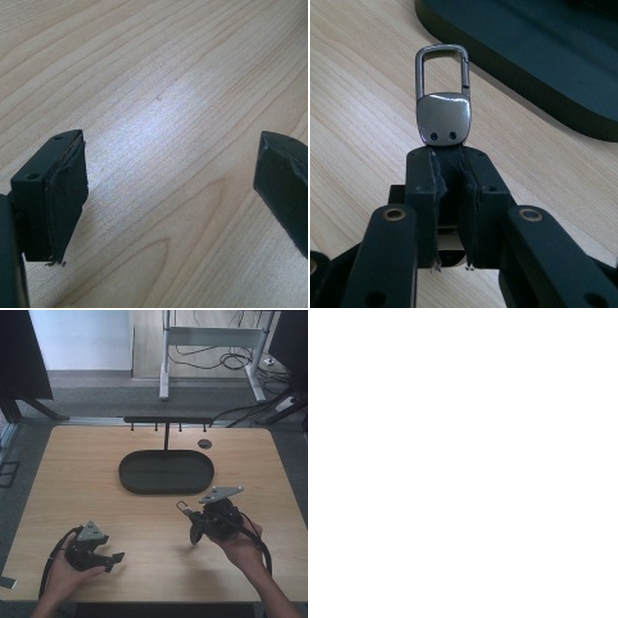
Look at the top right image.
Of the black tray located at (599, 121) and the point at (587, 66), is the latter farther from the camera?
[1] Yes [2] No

[1] Yes

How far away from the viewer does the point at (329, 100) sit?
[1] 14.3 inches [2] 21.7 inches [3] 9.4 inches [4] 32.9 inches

[3] 9.4 inches

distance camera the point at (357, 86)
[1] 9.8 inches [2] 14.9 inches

[1] 9.8 inches

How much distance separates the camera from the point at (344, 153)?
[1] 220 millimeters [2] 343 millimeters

[1] 220 millimeters

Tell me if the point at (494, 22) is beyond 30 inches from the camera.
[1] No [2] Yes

[1] No

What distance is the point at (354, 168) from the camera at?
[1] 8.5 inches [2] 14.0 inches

[1] 8.5 inches

